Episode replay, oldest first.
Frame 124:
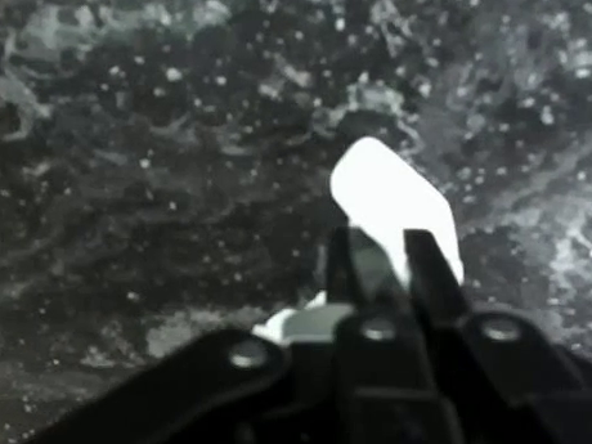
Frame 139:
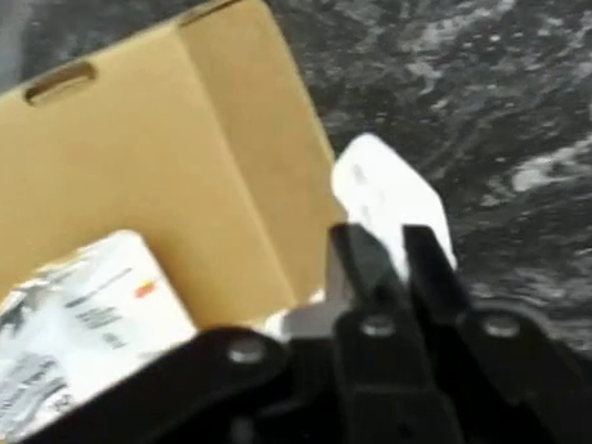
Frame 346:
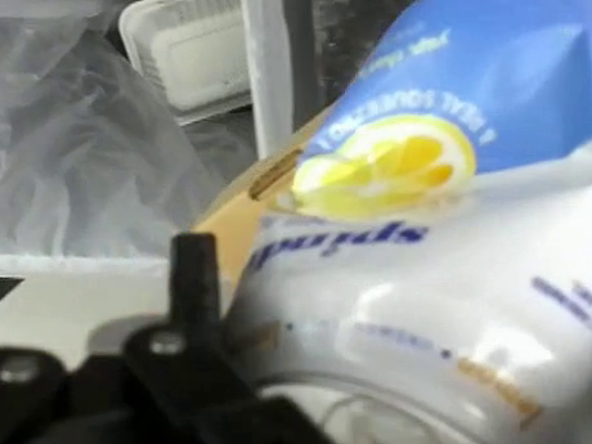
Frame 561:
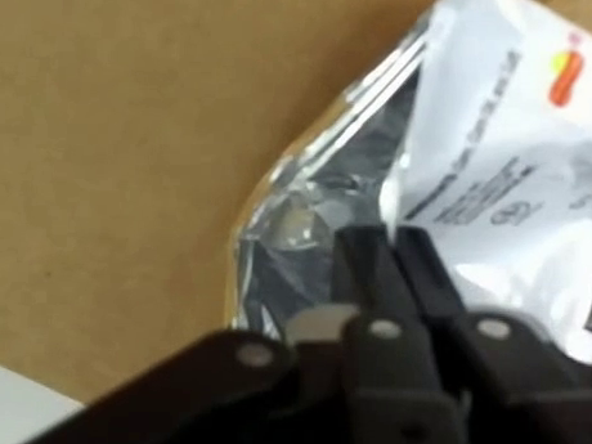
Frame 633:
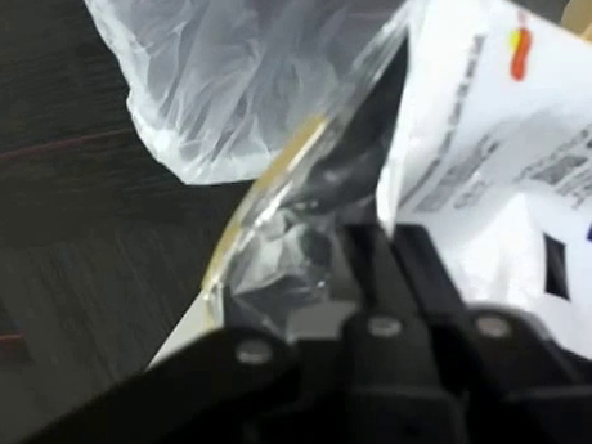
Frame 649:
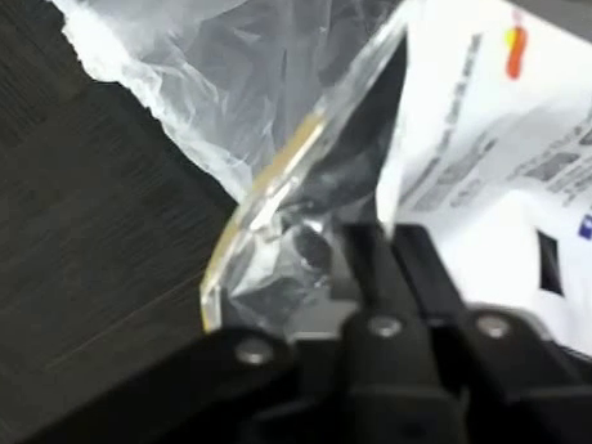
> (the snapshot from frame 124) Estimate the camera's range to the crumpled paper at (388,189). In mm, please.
182 mm
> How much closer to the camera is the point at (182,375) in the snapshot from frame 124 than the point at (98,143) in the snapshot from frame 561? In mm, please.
81 mm
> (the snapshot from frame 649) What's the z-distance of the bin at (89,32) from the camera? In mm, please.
706 mm
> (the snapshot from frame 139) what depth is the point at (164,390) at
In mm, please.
111 mm
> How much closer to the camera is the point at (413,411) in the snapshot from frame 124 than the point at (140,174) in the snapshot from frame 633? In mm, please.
1771 mm
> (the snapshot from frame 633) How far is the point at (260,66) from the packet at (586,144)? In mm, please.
639 mm
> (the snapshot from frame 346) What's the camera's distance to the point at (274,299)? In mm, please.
143 mm
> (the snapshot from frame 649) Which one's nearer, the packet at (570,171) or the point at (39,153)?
the packet at (570,171)
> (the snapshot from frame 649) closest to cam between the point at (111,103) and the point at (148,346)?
the point at (111,103)
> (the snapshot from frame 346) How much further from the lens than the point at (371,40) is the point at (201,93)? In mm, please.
576 mm
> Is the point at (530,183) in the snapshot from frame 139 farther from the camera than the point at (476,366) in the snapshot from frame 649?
yes
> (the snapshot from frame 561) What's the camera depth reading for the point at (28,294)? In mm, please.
229 mm
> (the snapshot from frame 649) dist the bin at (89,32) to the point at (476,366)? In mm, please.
631 mm
